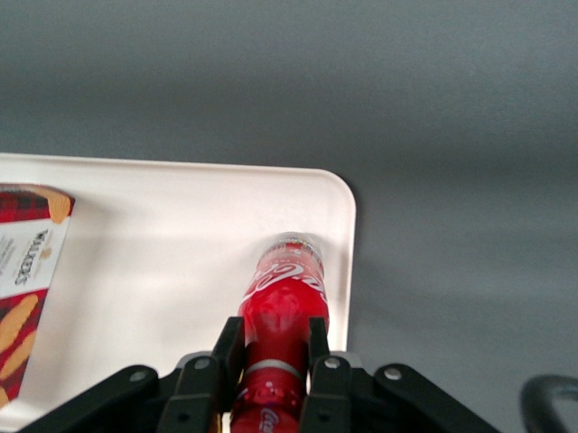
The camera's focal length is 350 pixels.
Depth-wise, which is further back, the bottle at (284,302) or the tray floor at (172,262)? the tray floor
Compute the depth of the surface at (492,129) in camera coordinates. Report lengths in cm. 29.1 centimeters
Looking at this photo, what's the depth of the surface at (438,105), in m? 0.293 meters
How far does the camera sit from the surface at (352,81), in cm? 29.7 centimeters
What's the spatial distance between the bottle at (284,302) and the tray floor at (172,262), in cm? 18.8 centimeters
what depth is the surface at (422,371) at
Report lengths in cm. 30.1 centimeters
